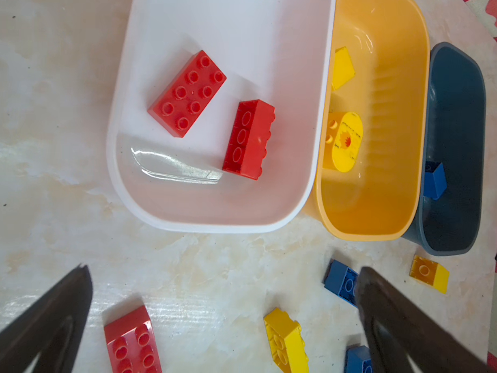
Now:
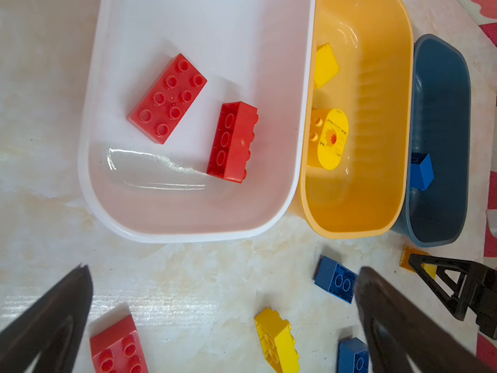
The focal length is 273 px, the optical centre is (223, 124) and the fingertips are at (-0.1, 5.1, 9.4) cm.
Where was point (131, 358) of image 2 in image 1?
[144, 348]
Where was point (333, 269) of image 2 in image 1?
[343, 274]
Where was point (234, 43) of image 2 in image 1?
[253, 43]
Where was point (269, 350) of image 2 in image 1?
[278, 351]
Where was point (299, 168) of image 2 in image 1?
[315, 168]
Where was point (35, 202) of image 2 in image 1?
[59, 188]
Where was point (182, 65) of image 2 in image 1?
[203, 61]
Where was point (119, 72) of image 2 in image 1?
[142, 66]
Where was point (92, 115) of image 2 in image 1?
[120, 104]
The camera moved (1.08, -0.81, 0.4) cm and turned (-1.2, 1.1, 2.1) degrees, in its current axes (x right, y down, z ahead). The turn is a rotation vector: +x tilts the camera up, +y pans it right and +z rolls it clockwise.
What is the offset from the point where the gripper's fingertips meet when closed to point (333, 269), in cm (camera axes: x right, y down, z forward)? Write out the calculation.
Same point in image 1: (343, 274)
Lens distortion: small
Corrected for the turn = (343, 274) rotated by (1.2, -1.1, -2.1) degrees = (341, 261)
Parallax in x = 341 - 333 = 8 px, too small to triangulate
Depth by eye ≈ 30.9 cm
Right of the camera ≈ 12.5 cm
Down from the camera ≈ 15.4 cm
From the fingertips = (right, down, depth) - fingertips = (12.5, 15.4, 30.9) - (-0.1, 5.1, 9.4) = (12.6, 10.3, 21.5) cm
Between the fingers? no
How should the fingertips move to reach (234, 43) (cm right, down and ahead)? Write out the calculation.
Same point in image 1: (253, 43)
Lens distortion: small
Corrected for the turn = (253, 43) rotated by (1.2, -1.1, -2.1) degrees = (245, 36)
Parallax in x = 245 - 234 = 11 px
Pixels from centre = 245 - 223 = 22 px
Depth = (focal length × move right - pixels from centre × move ahead) / parallax = (273 × 1.08 - 22 × 0.4) / 11 = (294.84 - 8.8) / 11 = 286.04 / 11 = 26.0 cm
Right of the camera ≈ 1.1 cm
Down from the camera ≈ -7.2 cm
From the fingertips = (right, down, depth) - fingertips = (1.1, -7.2, 26.0) - (-0.1, 5.1, 9.4) = (1.2, -12.3, 16.6) cm
Between the fingers? no
